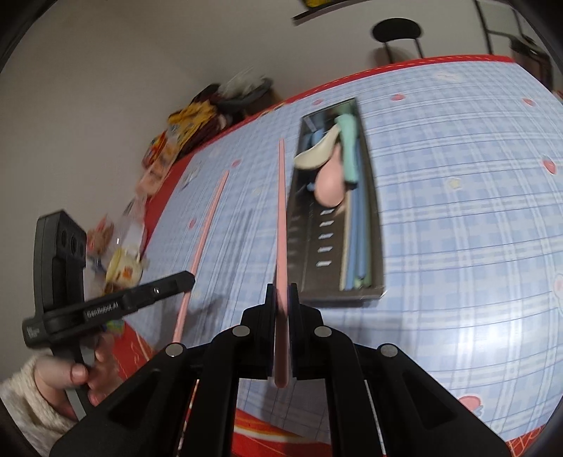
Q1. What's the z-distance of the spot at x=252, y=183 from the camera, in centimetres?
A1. 36.6 centimetres

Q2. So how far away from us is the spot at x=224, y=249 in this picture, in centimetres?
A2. 32.1 centimetres

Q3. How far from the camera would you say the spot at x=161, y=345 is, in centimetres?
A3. 30.0 centimetres

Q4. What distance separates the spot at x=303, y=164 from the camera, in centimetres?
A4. 24.0 centimetres

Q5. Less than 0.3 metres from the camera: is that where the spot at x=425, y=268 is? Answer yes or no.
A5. Yes

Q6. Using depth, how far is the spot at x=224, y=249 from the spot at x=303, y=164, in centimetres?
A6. 17.2 centimetres

